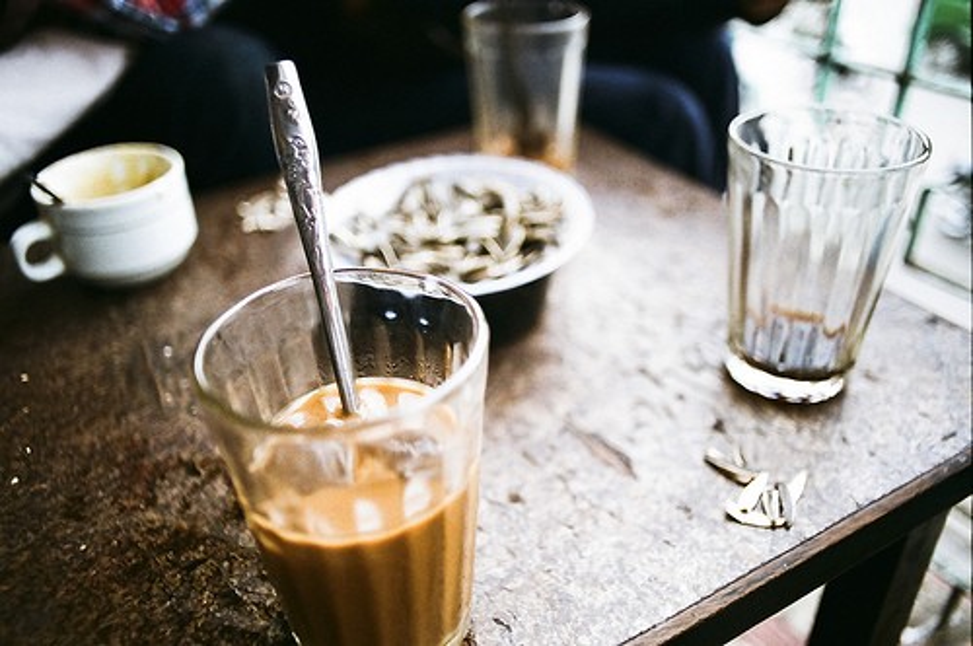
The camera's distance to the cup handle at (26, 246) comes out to 61.0 centimeters.
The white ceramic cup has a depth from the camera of 59.4 centimeters.
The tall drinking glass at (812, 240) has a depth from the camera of 53.4 centimeters.
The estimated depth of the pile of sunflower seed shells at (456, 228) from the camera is 61.9 centimeters.
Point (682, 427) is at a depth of 53.1 centimeters.
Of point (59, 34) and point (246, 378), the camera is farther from point (59, 34).
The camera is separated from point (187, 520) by 49.9 centimeters.
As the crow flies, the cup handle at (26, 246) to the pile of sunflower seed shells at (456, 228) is 20.6 centimeters.
